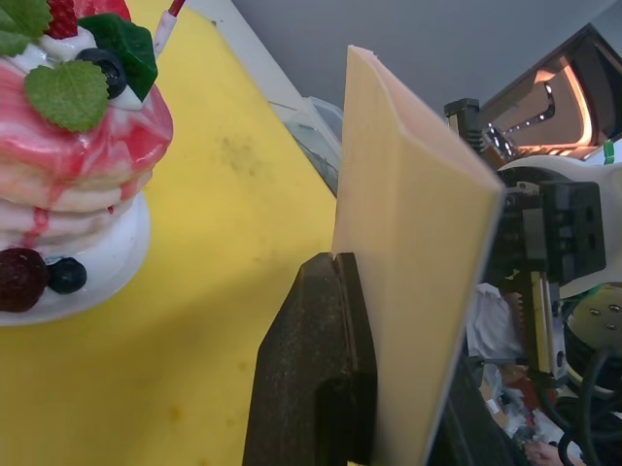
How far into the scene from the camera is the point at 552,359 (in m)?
0.134

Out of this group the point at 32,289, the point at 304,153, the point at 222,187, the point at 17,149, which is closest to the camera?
the point at 17,149

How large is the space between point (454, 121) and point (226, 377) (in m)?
0.156

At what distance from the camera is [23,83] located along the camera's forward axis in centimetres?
10.2

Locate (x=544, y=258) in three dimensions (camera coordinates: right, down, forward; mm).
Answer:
(80, 8, 132)

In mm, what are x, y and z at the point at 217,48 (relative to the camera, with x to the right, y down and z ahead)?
(-109, -214, 437)

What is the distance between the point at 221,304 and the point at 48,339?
0.085m

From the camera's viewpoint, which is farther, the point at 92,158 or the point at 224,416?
the point at 224,416

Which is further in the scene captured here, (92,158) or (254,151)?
(254,151)

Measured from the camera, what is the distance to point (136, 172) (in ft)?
0.445

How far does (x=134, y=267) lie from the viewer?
0.170 metres

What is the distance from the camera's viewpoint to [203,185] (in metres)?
0.261

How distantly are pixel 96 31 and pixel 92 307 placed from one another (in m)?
0.102

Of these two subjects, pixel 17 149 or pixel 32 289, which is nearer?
pixel 17 149

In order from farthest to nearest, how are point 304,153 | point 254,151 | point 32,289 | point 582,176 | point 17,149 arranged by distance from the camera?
point 304,153 > point 254,151 > point 582,176 > point 32,289 > point 17,149

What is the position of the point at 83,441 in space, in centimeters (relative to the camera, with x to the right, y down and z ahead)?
(-7.5, 6.7, 12.5)

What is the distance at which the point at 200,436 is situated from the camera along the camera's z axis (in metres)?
0.156

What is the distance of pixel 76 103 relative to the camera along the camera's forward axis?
107 millimetres

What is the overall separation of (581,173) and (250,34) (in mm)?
633

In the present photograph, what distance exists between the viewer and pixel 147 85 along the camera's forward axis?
132mm

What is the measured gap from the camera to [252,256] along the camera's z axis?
0.837 ft
